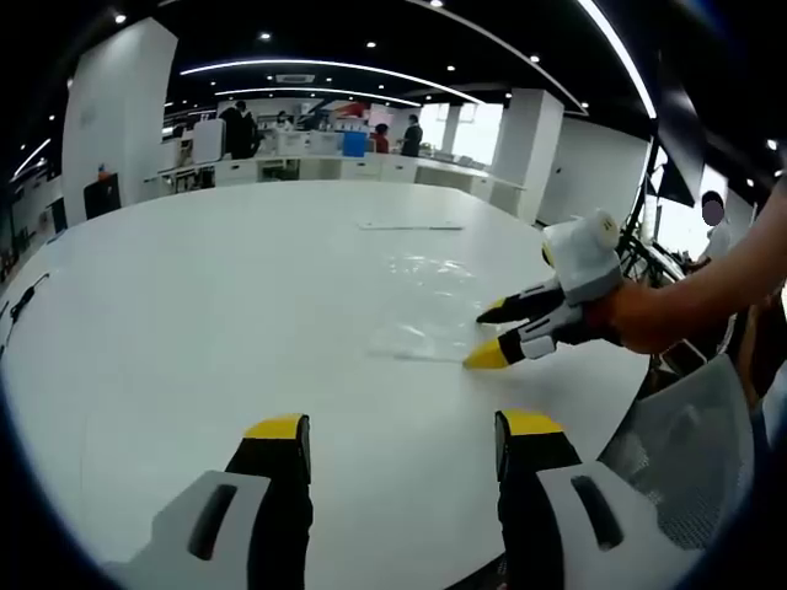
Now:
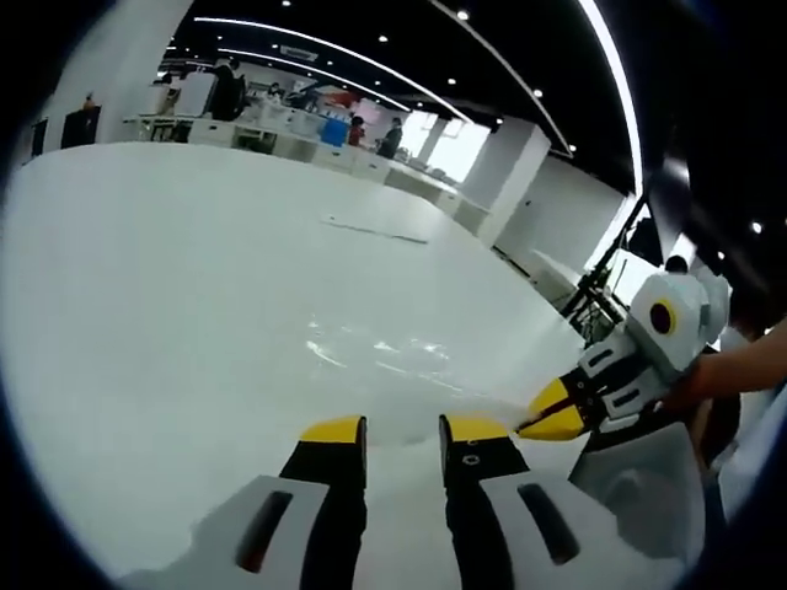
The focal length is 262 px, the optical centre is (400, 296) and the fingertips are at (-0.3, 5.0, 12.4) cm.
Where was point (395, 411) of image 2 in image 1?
[445, 388]
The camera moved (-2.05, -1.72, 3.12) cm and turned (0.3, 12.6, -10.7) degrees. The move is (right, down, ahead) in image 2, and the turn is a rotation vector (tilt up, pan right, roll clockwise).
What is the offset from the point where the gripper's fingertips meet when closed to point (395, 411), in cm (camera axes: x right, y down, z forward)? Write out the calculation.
In image 1: (445, 388)
Lens distortion: too large to triangulate
Depth ≈ 22.6 cm
Right of the camera ≈ -0.5 cm
Down from the camera ≈ 10.6 cm
From the fingertips = (right, down, depth) − fingertips = (-0.5, 10.6, 22.6) − (-0.3, 5.0, 12.4) = (-0.2, 5.6, 10.2) cm
Is that point where the fingertips would close? no
